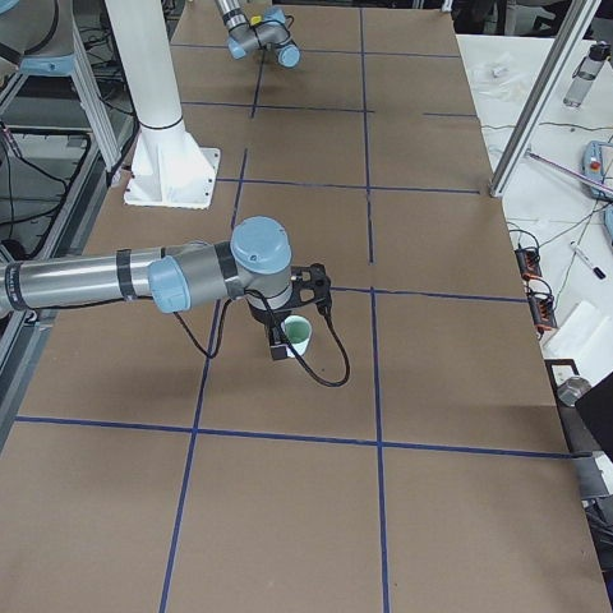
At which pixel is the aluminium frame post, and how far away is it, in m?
(579, 22), 1.016 m
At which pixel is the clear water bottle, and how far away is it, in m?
(586, 72), 1.816 m
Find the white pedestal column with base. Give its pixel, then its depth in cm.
(171, 169), 138.3 cm
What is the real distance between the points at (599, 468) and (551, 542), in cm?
26.4
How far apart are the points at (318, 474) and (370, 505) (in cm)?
11.7
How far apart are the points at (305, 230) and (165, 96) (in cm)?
51.1
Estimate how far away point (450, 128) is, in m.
1.642
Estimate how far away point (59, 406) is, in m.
1.056
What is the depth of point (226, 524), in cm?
91.7
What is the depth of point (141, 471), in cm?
97.7
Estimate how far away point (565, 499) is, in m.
0.944
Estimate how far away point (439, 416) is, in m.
1.042
